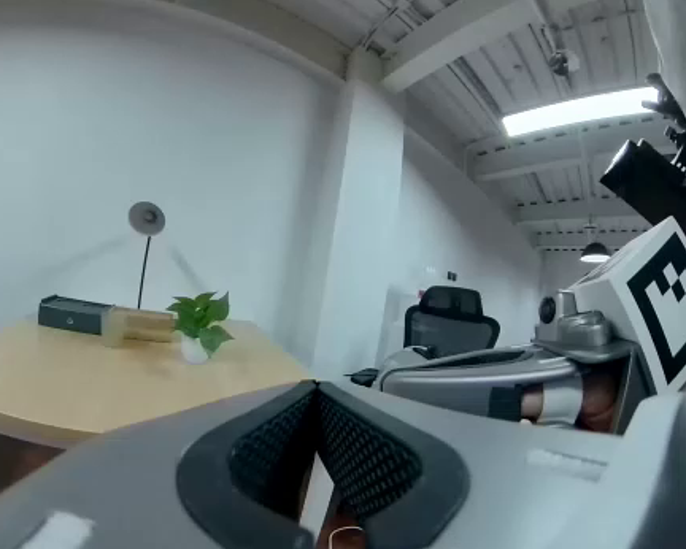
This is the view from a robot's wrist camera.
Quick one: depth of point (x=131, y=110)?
I'd estimate 2.7 feet.
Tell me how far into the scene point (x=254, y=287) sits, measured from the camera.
4.3 feet, roughly.
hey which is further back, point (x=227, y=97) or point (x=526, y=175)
Point (x=526, y=175) is further away.
